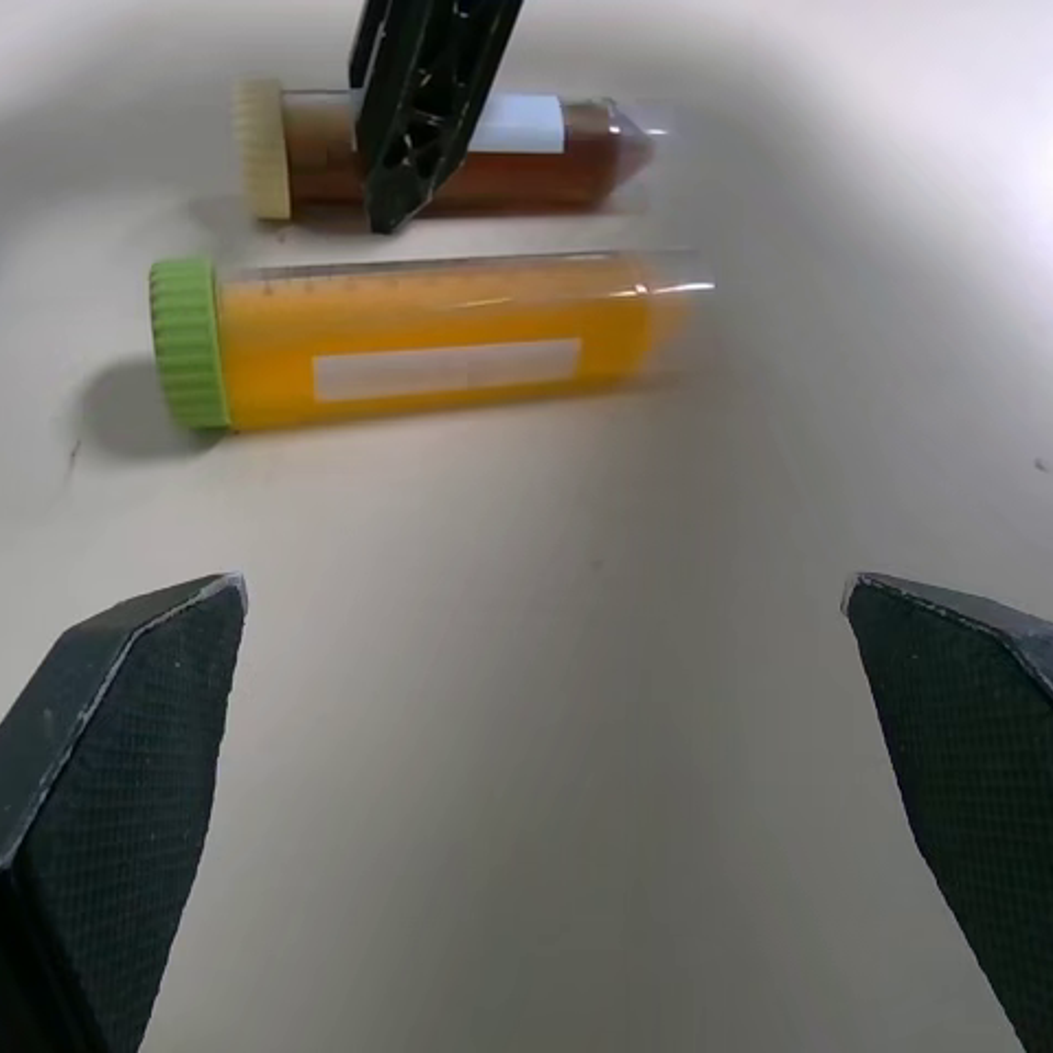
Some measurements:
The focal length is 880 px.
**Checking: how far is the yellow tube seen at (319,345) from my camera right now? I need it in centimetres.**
17.1

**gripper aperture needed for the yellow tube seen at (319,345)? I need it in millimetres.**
29

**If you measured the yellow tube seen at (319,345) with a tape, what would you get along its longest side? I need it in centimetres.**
10.5

